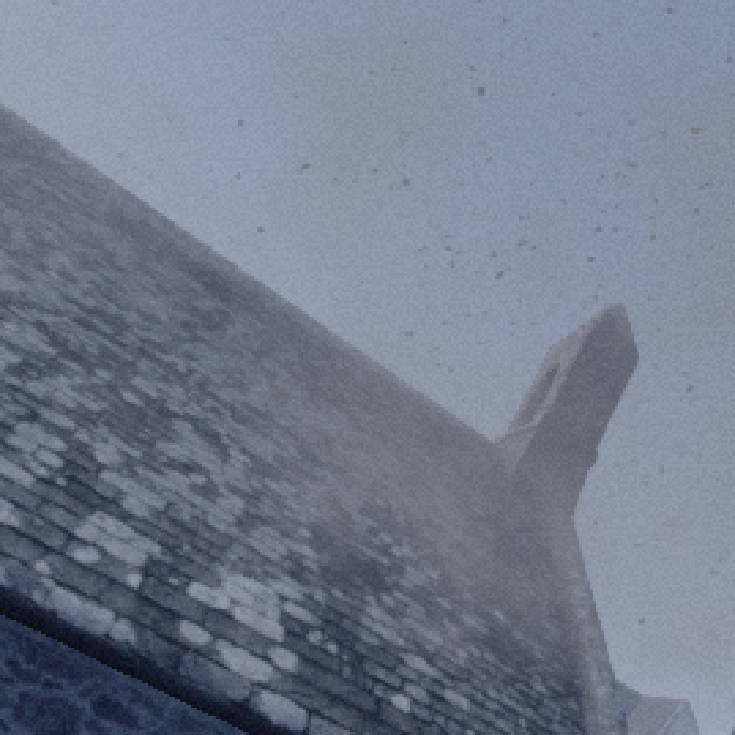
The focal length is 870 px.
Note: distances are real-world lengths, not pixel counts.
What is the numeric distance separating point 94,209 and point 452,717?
9324mm

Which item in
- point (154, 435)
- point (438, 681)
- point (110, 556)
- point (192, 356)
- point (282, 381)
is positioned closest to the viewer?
point (110, 556)

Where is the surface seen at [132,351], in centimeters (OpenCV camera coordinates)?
(-267, -5, 1133)

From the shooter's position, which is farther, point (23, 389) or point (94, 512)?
point (23, 389)

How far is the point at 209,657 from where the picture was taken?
301 inches

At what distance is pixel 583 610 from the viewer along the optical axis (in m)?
12.1

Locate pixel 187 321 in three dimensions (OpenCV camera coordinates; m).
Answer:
(-2.31, -0.47, 12.86)

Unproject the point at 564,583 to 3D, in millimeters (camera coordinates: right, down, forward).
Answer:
(3005, 3307, 12798)

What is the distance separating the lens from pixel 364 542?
10666 millimetres

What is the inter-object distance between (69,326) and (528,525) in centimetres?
721

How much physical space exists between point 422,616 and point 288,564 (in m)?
1.76

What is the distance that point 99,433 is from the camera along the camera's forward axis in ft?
31.4

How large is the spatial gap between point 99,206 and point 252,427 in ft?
16.3

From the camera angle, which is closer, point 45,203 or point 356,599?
point 356,599

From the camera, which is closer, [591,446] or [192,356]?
[192,356]

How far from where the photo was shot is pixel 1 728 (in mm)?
6992

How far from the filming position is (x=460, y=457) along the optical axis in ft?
47.9

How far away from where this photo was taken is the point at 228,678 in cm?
752

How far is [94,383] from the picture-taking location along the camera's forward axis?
10278mm

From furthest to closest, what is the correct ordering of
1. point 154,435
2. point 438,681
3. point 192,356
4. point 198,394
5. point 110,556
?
point 192,356 > point 198,394 > point 154,435 > point 438,681 > point 110,556

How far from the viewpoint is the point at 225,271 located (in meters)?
15.4

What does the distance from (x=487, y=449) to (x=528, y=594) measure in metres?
4.08

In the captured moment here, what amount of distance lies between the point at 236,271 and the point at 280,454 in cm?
507
